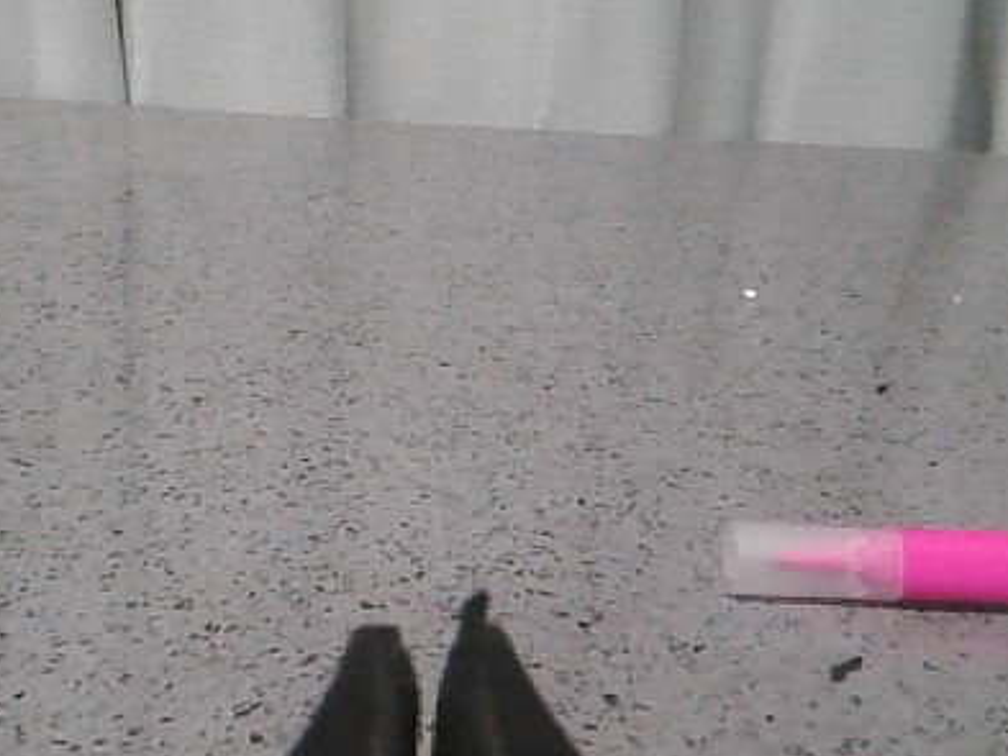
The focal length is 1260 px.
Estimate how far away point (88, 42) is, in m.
0.595
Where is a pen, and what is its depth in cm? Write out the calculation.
Location: (770, 559)
Edges: (985, 602), (988, 530)
Apparent size = √((988 - 985)² + (602 - 530)²) = 72 px
Real size ≈ 1.5 cm
Distance = focal length · real size / apparent size = 1260 · 1.5 / 72 = 26.2 cm
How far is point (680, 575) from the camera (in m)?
0.277
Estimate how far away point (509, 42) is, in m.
0.600
